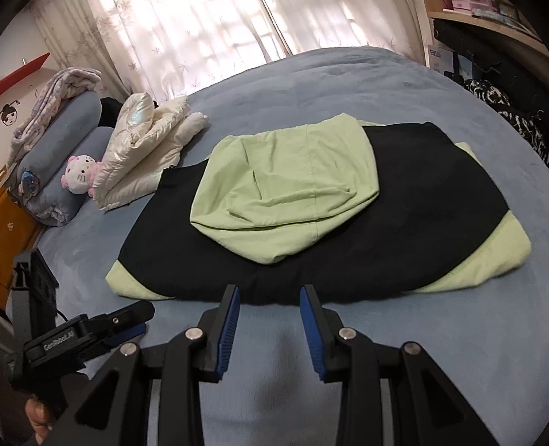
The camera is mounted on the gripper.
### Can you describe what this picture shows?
A black and pale green piece of fabric or clothing lies partly folded on a blue-grey bed, with black gripper jaws in front, folded bedding and a pink-and-white plush at the left, and a curtained window behind.

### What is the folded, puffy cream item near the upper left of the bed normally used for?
It is normally used to keep someone warm while they sleep.

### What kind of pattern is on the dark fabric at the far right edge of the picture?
It has a white pattern on a black background.

### Can you tell how far the blue bedspread @ (378, 77) is from the camera? (in centimetres)
51.6

